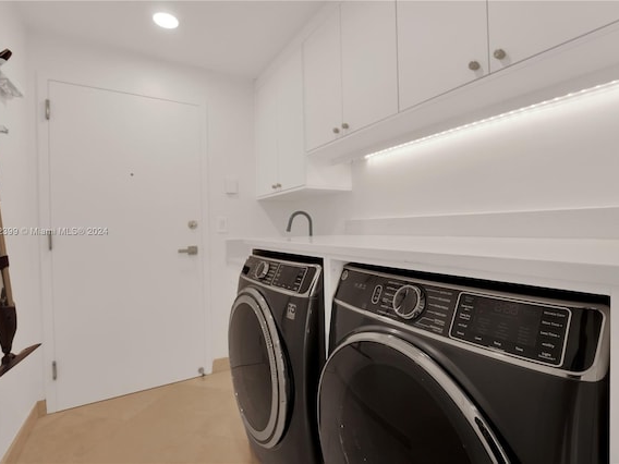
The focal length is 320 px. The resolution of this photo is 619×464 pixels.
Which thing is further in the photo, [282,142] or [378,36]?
[282,142]

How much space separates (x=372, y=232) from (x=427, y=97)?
89 cm

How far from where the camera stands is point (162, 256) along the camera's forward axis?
2326 millimetres

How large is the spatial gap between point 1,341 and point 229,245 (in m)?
1.43

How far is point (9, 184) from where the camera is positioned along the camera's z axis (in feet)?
5.36

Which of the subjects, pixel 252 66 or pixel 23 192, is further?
pixel 252 66

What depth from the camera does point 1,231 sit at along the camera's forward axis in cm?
134

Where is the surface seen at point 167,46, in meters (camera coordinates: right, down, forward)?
(-0.95, -1.25, 2.17)

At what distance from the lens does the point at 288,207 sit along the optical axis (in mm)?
2761

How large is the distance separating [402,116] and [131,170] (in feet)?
6.09

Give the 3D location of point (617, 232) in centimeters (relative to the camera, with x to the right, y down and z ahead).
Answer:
(96, 0, 97)

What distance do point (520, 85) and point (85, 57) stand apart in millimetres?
2498

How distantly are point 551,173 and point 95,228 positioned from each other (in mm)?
2497

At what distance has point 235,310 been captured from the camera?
1.40m

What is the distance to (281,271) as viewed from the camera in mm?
1200

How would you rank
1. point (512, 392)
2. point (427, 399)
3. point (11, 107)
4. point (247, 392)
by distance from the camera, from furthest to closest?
point (11, 107) > point (247, 392) > point (427, 399) > point (512, 392)

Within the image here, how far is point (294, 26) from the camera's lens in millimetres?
1958

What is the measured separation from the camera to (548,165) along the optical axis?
1155 mm

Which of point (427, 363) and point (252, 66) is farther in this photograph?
point (252, 66)

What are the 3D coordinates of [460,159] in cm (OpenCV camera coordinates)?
(70, -33, 145)

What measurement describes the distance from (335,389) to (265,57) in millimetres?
2266

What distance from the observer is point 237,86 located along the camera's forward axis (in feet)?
8.59

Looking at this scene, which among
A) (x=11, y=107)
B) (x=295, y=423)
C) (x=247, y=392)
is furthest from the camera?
(x=11, y=107)
